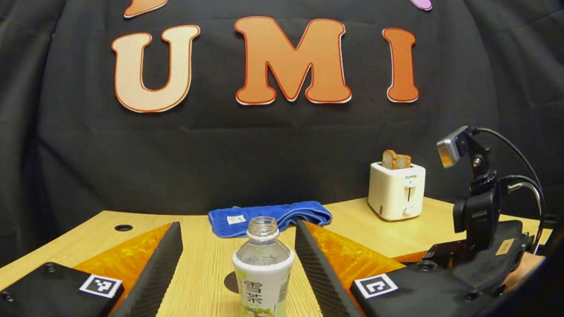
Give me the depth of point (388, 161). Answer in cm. 66.4 cm.
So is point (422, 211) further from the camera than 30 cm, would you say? Yes.
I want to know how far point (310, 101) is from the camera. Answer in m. 0.678 m.
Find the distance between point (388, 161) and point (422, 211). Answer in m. 0.212 m.
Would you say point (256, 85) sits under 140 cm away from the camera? Yes.
